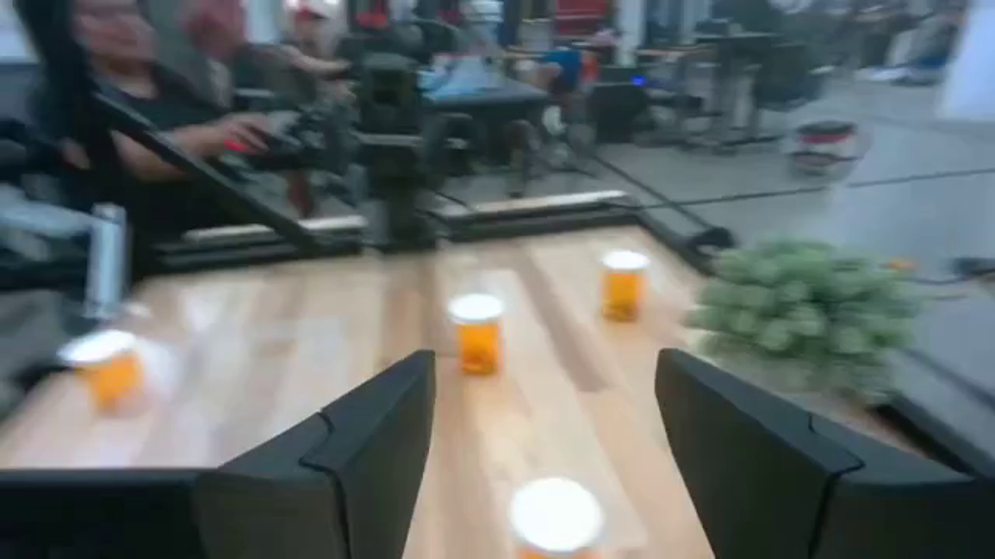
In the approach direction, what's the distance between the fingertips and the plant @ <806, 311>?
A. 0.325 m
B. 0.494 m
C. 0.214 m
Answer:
C
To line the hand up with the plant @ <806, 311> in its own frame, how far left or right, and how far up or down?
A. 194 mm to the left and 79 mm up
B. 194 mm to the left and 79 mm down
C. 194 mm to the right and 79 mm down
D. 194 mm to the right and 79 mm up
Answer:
C
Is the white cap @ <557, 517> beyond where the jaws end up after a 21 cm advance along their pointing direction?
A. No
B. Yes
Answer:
A
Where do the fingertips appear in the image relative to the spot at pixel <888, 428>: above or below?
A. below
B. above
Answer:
B
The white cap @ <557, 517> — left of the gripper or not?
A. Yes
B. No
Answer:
B
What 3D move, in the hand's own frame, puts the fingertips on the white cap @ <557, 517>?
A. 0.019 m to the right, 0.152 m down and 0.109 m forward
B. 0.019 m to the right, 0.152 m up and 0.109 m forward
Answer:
A
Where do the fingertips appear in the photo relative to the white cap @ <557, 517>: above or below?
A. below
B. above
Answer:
B
